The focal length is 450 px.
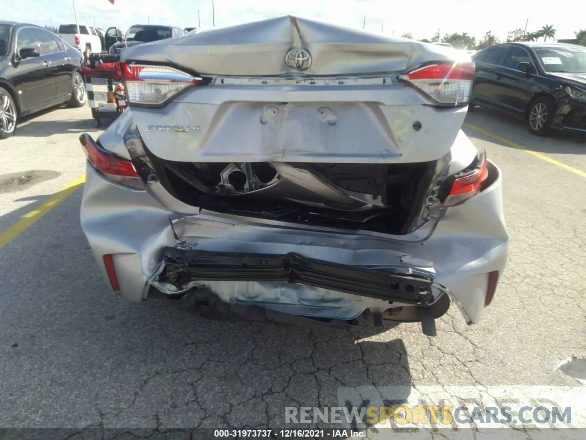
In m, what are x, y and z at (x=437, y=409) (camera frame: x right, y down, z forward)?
(0.73, 0.95, 2.27)

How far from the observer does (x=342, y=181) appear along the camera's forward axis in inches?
92.2

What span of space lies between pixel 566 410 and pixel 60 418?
2477 mm

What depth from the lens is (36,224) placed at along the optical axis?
13.5 ft

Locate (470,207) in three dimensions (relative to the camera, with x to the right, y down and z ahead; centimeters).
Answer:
(85, -6, 216)

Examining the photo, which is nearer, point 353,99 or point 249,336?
point 353,99

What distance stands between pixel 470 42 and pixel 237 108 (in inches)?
77.8

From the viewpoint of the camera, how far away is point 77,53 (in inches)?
382

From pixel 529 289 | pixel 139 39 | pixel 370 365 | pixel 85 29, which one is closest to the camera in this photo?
pixel 370 365

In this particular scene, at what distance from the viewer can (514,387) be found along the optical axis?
2426 mm

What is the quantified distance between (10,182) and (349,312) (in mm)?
4763

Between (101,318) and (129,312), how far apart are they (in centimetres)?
17

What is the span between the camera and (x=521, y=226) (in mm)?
4438

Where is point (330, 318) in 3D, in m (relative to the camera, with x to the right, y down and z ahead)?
(0.18, 0.48, 2.20)

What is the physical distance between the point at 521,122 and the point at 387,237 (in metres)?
9.33

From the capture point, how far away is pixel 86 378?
235 cm

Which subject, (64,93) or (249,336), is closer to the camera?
(249,336)

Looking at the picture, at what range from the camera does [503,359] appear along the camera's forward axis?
2.63m

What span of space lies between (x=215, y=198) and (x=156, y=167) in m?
0.35

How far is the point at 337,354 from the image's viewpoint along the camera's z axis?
2.61 metres

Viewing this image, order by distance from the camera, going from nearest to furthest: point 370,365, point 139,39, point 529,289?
1. point 370,365
2. point 529,289
3. point 139,39

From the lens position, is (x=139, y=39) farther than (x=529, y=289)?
Yes

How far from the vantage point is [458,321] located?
9.70 feet
